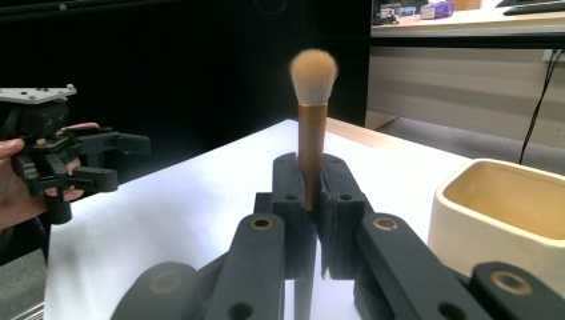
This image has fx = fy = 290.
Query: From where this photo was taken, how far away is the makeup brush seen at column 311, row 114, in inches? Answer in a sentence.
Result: Looking through the camera, the makeup brush seen at column 311, row 114 is about 3.5 in away.
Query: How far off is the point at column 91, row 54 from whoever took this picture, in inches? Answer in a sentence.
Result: In this image, the depth of the point at column 91, row 54 is roughly 40.7 in.
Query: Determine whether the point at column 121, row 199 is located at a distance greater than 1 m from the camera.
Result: nope
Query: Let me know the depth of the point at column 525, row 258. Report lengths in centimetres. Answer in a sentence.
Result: The camera is separated from the point at column 525, row 258 by 16.9 cm.
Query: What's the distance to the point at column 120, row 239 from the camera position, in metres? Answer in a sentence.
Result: The z-distance from the camera to the point at column 120, row 239 is 0.388 m.
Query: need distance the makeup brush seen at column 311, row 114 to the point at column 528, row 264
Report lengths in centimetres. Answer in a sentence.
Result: The direct distance between the makeup brush seen at column 311, row 114 and the point at column 528, row 264 works out to 17.6 cm.
